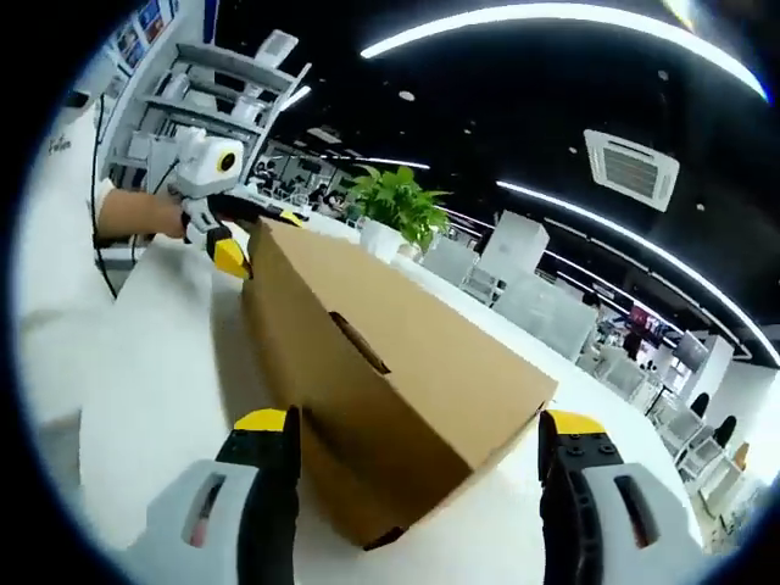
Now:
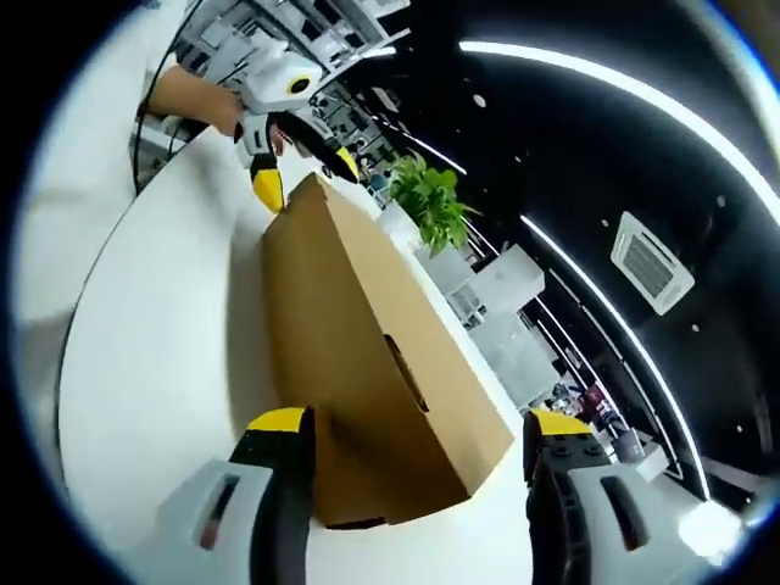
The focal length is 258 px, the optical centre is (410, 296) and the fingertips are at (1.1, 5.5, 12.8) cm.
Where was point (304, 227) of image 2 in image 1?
[264, 269]
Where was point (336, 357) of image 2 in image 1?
[308, 361]
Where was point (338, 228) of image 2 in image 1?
[285, 253]
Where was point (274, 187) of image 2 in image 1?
[234, 250]
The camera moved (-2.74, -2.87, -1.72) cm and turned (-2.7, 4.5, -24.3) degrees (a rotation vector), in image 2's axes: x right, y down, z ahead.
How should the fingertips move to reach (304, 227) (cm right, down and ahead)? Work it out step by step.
In image 1: (264, 269)
Lens distortion: too large to triangulate
Estimated depth ≈ 20.3 cm
Right of the camera ≈ -9.2 cm
Down from the camera ≈ -6.0 cm
From the fingertips = (right, down, depth) − fingertips = (-9.2, -6.0, 20.3) − (1.1, 5.5, 12.8) = (-10.3, -11.5, 7.5) cm
Would the fingertips close on that exact spot? no
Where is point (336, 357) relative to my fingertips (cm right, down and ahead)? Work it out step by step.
In image 1: (308, 361)
Lens distortion: too large to triangulate
Estimated depth ≈ 13.3 cm
Right of the camera ≈ -4.0 cm
Down from the camera ≈ 3.3 cm
From the fingertips = (right, down, depth) − fingertips = (-4.0, 3.3, 13.3) − (1.1, 5.5, 12.8) = (-5.1, -2.2, 0.5) cm
Would the fingertips close on that exact spot? no
